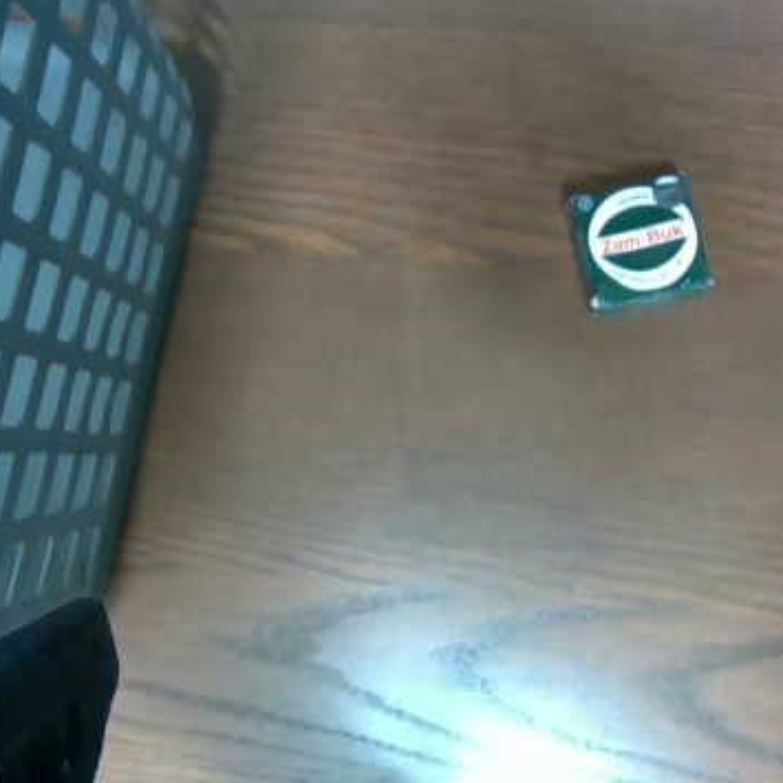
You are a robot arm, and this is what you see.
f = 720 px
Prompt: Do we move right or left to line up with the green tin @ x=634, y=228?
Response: Easy: right.

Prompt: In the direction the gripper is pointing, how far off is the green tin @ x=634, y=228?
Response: 304 millimeters ahead.

